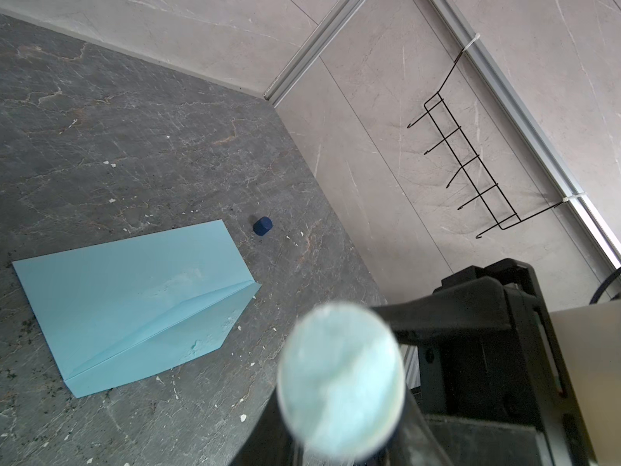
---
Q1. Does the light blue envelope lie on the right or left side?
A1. left

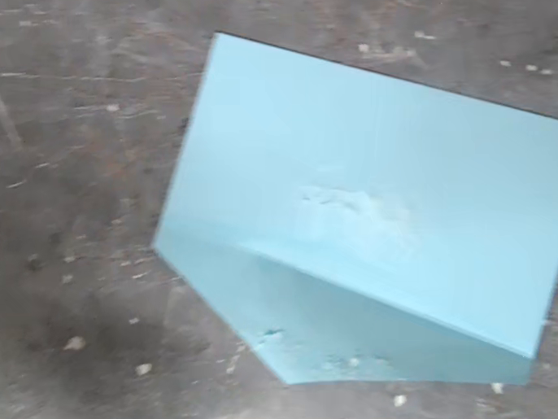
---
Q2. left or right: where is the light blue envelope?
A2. right

